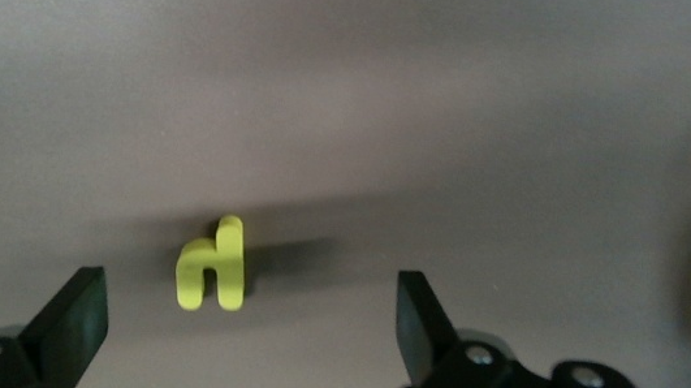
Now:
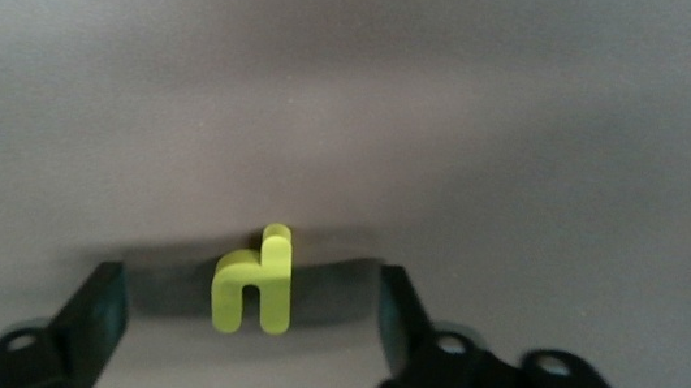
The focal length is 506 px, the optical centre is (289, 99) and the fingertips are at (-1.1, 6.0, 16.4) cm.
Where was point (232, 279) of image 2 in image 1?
[193, 263]
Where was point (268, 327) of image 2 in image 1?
[225, 304]
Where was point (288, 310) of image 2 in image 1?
[242, 289]
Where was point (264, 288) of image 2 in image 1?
[221, 271]
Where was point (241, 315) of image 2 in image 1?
[202, 294]
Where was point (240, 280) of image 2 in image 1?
[199, 264]
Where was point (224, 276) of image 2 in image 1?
[186, 261]
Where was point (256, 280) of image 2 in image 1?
[213, 264]
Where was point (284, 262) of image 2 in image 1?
[237, 248]
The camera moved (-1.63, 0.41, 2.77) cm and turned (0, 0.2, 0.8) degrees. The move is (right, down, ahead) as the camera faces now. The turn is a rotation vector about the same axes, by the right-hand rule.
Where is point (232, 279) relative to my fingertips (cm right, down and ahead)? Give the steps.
Match in image 1: (193, 263)
Lens distortion: small
With the camera's turn undone = (193, 263) rotated by (0, -0.2, -0.8) degrees = (193, 264)
Shift in x = 193 − 232 = -39 px
Pixels from centre = 193 − 289 = -96 px
Depth = (focal length × move right − pixels from centre × move ahead) ÷ shift = (506 × (-1.63) − (-96) × 2.77) ÷ (-39) = (-824.78 − (-265.92)) ÷ (-39) = -558.86 ÷ (-39) = 14.3 cm
Right of the camera = (x − centre x) × depth ÷ focal length = (232 − 289) × 14.3 ÷ 506 = -1.6 cm
Down from the camera = (y − centre y) × depth ÷ focal length = (279 − 99) × 14.3 ÷ 506 = 5.1 cm
From the fingertips = (right, down, depth) − fingertips = (-1.6, 5.1, 14.3) − (-1.1, 6.0, 16.4) = (-0.5, -0.9, -2.1) cm
Between the fingers? maybe
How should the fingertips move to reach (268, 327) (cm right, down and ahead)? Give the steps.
Match in image 1: (225, 304)
Lens distortion: small
With the camera's turn undone = (225, 304) rotated by (0, -0.2, -0.8) degrees = (226, 305)
Shift in x = 226 − 268 = -42 px
Pixels from centre = 226 − 289 = -63 px
Depth = (focal length × move right − pixels from centre × move ahead) ÷ shift = (506 × (-1.63) − (-63) × 2.77) ÷ (-42) = (-824.78 − (-174.51)) ÷ (-42) = -650.27 ÷ (-42) = 15.5 cm
Right of the camera = (x − centre x) × depth ÷ focal length = (268 − 289) × 15.5 ÷ 506 = -0.6 cm
Down from the camera = (y − centre y) × depth ÷ focal length = (327 − 99) × 15.5 ÷ 506 = 7.0 cm
From the fingertips = (right, down, depth) − fingertips = (-0.6, 7.0, 15.5) − (-1.1, 6.0, 16.4) = (0.5, 1.0, -0.9) cm
Between the fingers? yes
